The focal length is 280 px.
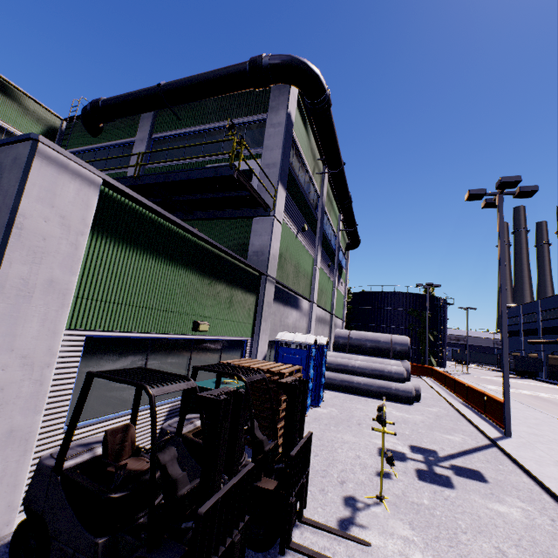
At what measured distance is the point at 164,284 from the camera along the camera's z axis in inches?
245

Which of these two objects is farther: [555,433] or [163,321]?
[555,433]

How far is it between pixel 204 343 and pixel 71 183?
508 centimetres

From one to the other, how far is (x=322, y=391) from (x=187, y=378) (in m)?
10.4

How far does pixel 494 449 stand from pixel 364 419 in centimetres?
411

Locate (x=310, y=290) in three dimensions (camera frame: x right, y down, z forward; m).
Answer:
(2.10, 0.78, 18.44)

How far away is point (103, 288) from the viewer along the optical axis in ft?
16.0

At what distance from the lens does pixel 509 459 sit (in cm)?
837

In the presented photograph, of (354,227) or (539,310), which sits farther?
(539,310)

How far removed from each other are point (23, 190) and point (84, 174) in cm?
88

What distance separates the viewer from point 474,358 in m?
65.1

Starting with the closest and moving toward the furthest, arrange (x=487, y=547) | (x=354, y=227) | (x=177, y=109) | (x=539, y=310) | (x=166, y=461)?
(x=166, y=461) < (x=487, y=547) < (x=177, y=109) < (x=354, y=227) < (x=539, y=310)

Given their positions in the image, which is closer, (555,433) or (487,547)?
(487,547)

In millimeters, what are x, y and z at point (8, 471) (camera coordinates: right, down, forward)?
(-3434, 2439, 3539)

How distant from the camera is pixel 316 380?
1223 centimetres

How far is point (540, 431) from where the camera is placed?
11.7m

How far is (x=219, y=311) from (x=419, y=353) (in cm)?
4746

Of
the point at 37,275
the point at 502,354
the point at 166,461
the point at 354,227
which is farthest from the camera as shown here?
the point at 354,227

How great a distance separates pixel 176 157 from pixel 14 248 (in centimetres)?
1278

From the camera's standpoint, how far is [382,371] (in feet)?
52.3

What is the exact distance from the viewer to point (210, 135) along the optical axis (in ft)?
46.3

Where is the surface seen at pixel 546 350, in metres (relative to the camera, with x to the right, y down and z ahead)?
(50.46, 13.58, 52.69)

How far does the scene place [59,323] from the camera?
403cm
